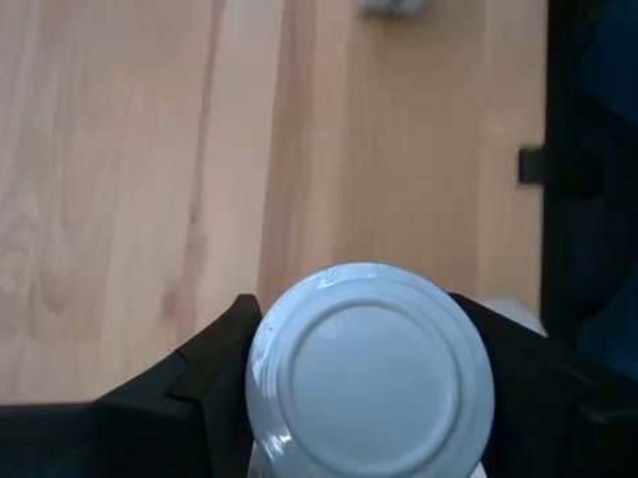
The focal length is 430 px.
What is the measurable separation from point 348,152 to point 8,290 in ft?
0.754

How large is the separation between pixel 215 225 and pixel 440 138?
6.21 inches

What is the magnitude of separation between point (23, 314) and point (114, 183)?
0.319 ft

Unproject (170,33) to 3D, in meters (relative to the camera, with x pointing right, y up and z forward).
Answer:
(-0.098, 0.136, 0.282)

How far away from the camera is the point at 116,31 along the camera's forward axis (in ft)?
0.917

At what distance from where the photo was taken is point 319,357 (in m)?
0.079

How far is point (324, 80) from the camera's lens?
11.28 inches

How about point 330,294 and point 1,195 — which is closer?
point 330,294

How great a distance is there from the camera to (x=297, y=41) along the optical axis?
28.8 cm

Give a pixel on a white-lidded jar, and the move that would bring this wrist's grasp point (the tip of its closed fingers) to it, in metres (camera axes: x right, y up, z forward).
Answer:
(370, 369), offset (0.002, -0.003, -0.032)

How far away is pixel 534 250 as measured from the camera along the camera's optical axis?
285 millimetres

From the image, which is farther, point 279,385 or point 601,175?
point 601,175

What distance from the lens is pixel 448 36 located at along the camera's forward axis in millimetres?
296

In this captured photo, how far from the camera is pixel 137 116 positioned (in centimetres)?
27.5

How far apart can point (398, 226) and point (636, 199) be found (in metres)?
0.461

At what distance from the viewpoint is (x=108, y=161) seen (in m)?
0.271

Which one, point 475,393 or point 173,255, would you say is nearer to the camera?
point 475,393

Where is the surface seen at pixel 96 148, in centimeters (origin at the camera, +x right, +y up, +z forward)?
(-14.2, 5.8, 27.1)
